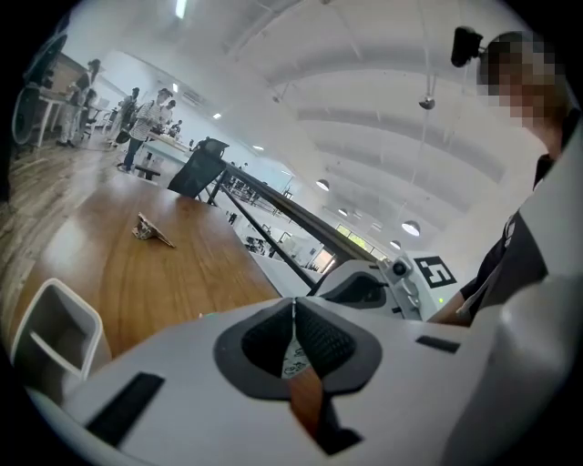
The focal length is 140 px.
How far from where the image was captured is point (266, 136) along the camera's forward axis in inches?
151.28

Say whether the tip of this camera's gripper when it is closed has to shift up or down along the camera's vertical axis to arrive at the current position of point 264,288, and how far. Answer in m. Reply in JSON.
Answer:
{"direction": "down", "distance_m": 0.138}

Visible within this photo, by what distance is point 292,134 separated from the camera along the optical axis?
13.537 feet

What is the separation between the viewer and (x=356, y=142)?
3392mm

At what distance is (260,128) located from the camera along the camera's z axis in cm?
359.5

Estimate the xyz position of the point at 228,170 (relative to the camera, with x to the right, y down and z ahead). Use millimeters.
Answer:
(-599, -572, 1169)

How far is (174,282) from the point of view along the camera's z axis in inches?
9.21

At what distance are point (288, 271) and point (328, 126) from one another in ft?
13.792

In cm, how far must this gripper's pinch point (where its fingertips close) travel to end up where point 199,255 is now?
37.8

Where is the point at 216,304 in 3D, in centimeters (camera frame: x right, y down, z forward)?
(-16.8, 16.5, 26.3)

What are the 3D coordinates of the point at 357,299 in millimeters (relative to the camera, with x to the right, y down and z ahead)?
(85, 89, 156)

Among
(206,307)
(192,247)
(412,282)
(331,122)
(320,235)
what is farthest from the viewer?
(331,122)

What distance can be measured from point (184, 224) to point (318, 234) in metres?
0.525

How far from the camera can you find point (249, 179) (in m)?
0.929

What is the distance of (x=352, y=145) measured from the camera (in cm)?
360.2

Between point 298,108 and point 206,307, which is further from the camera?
point 298,108

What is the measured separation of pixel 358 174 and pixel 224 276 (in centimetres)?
549.0

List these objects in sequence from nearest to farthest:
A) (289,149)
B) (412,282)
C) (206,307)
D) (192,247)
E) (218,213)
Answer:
(412,282) < (206,307) < (192,247) < (218,213) < (289,149)

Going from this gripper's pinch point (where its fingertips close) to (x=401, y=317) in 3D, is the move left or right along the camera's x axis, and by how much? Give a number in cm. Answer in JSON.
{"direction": "right", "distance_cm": 11.8}

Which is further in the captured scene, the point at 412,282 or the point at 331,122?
the point at 331,122

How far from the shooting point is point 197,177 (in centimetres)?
95.0

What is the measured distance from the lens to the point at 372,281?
0.508 ft

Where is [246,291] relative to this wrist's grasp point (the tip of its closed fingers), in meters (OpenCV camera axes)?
(-0.137, 0.121, 0.253)

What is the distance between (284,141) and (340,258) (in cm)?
486.7

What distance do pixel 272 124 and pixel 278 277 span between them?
4385 mm

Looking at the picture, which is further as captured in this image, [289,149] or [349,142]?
[289,149]

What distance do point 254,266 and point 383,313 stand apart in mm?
466
